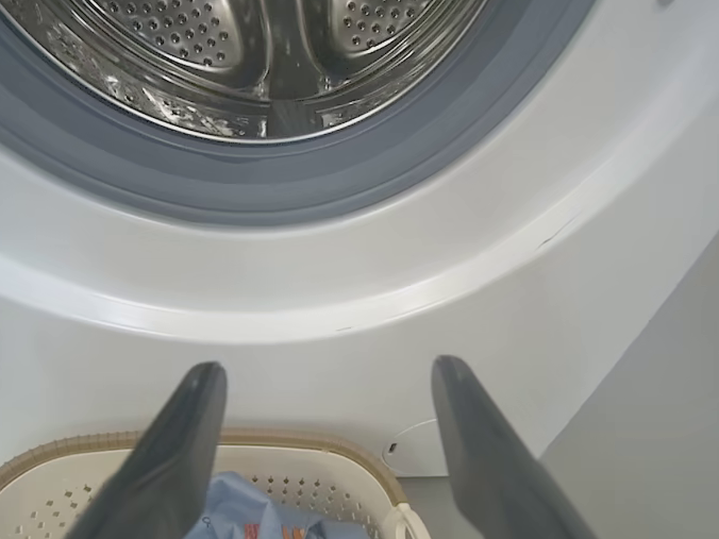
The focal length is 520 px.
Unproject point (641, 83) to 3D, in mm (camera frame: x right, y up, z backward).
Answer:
(136, 90, -257)

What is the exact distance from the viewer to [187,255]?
29.7 cm

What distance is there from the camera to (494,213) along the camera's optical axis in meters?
0.298

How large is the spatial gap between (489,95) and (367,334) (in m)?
0.159

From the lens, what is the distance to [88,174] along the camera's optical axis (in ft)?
0.834

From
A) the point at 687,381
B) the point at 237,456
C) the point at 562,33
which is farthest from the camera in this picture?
the point at 687,381

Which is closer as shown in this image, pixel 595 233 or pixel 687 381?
pixel 595 233

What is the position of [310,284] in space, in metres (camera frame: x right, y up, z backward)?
(-0.031, -0.010, -0.321)

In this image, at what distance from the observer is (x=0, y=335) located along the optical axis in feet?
0.955

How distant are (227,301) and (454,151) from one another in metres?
0.161

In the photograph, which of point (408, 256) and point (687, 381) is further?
point (687, 381)

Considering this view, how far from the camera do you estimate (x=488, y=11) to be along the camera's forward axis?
0.248 m

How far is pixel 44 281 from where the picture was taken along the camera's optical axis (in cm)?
28.5

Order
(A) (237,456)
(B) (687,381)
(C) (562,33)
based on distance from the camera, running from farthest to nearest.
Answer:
1. (B) (687,381)
2. (A) (237,456)
3. (C) (562,33)

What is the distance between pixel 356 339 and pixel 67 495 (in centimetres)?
23.2

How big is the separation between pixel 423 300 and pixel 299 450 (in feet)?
0.469

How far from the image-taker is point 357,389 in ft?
1.234

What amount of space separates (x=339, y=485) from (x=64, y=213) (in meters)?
0.259

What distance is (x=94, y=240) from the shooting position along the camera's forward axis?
11.01 inches

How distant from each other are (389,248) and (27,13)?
0.785 feet

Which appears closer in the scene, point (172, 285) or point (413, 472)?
point (172, 285)

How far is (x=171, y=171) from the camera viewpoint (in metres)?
0.265

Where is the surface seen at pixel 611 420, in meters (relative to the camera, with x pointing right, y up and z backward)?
(0.277, -0.168, -0.580)
